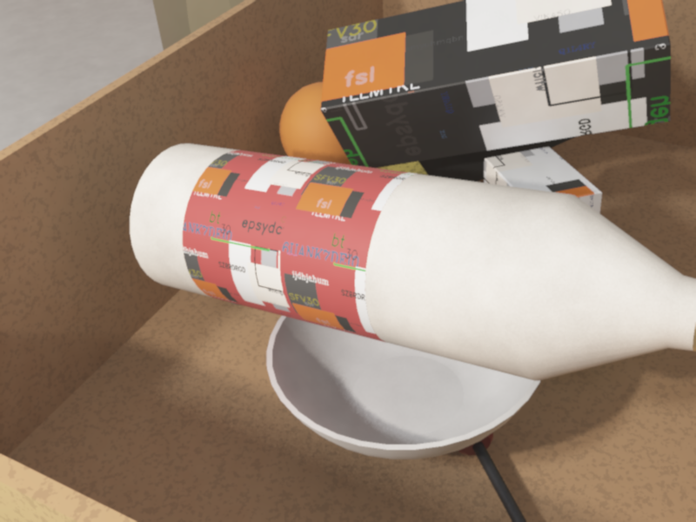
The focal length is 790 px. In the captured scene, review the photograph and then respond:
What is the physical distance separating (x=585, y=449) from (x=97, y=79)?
2.644m

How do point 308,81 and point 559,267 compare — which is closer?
point 559,267

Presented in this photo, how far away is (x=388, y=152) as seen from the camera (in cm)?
51.0

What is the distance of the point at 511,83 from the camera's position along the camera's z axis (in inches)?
17.58

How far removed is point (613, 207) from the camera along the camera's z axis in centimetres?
63.1

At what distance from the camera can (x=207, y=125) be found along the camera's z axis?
1.840 feet

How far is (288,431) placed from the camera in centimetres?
47.1

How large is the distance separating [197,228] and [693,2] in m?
0.452

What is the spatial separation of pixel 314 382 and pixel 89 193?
0.177 m

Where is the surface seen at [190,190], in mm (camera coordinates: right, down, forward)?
(-85, -38, 426)

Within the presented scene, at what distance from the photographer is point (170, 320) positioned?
1.823 feet

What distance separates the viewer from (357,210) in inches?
14.81

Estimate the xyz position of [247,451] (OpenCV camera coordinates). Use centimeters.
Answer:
(-5.9, 11.2, 46.1)

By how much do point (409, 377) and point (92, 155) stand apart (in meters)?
0.229

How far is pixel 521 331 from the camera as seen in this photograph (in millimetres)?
334

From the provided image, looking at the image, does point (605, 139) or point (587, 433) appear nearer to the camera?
point (587, 433)

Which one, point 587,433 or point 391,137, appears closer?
point 587,433
